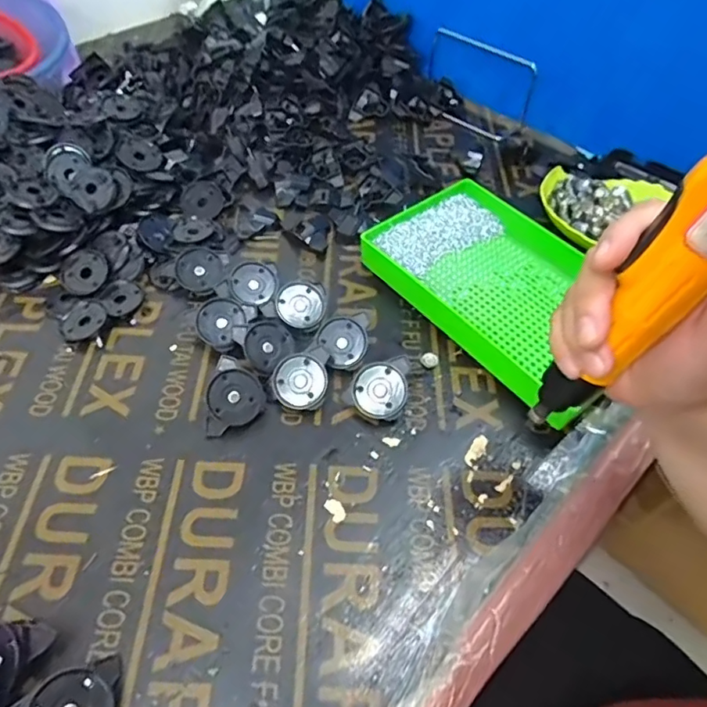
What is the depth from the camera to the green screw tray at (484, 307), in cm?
49.8
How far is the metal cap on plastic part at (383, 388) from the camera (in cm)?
43.3
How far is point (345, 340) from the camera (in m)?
0.450
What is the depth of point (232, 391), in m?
0.413
